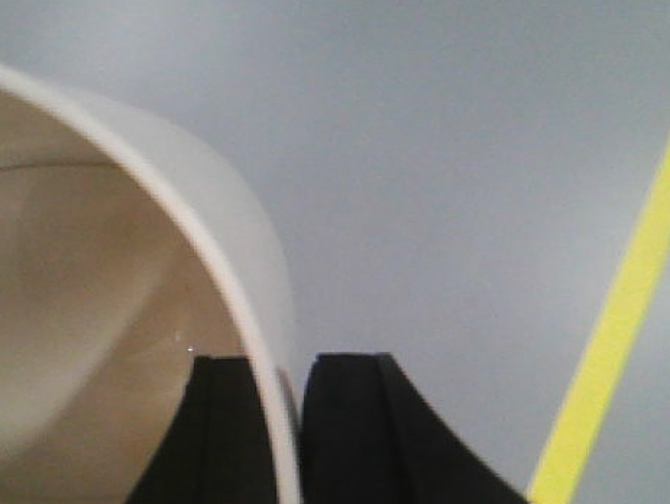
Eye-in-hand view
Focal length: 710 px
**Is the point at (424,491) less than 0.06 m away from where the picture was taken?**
No

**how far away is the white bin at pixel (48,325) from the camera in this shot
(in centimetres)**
19.0 cm from the camera.

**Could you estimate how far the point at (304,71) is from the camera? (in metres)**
I'd say 1.158 m.

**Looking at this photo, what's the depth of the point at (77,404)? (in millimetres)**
Maybe 189 mm.

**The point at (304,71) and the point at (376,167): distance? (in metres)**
I get 0.202 m.

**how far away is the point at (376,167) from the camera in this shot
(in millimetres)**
It's 1122 mm away.

